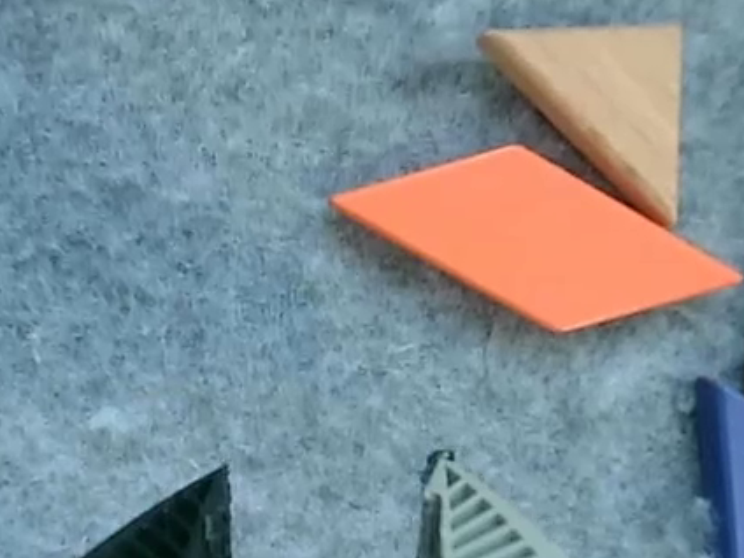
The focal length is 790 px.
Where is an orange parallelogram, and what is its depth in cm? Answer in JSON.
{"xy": [500, 218], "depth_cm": 14.0}
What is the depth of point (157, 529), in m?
0.113
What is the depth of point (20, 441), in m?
0.158
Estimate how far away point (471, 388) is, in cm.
15.5
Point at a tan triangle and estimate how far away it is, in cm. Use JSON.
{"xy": [606, 83], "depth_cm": 13.6}
